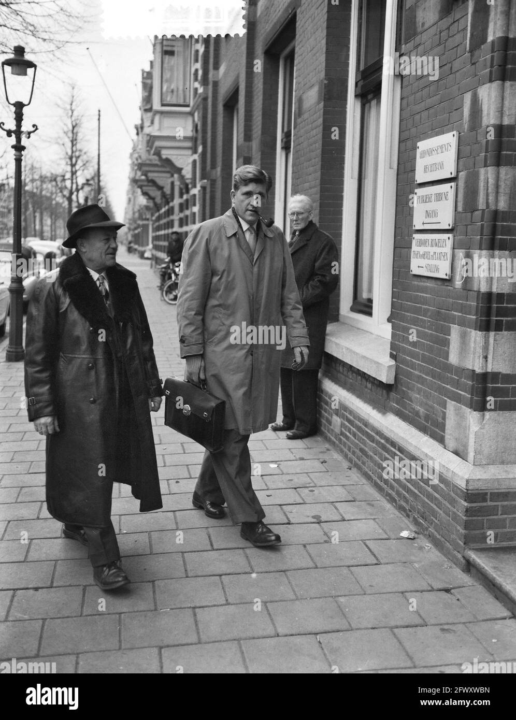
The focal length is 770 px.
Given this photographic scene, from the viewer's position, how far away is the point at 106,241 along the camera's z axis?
4.03 meters

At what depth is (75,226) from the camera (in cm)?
400

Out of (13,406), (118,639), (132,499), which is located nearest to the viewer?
(118,639)

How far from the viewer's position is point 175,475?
5879 millimetres

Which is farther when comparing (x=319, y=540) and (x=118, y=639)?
(x=319, y=540)

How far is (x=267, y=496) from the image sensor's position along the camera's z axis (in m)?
5.45

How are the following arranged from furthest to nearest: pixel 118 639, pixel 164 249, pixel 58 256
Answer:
pixel 164 249, pixel 58 256, pixel 118 639

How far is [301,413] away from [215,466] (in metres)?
2.47

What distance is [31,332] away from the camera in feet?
13.0

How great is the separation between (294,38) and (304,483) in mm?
6265

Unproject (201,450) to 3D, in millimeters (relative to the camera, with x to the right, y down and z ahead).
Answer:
(-485, 774, 6625)

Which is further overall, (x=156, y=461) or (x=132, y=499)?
(x=132, y=499)

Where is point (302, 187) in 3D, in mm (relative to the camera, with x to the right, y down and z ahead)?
(457, -1762, 7898)

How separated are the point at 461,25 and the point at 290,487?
3.22 m

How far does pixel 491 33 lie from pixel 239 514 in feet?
9.59

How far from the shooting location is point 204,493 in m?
5.08

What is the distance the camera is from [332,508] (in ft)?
17.1

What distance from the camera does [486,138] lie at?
3.96 metres

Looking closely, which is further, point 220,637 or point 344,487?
point 344,487

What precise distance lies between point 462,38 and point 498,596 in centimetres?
297

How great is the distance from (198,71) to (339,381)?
1499cm

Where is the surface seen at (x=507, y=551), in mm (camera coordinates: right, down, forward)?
(1332, 1023, 4125)

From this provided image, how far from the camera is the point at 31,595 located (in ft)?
12.8
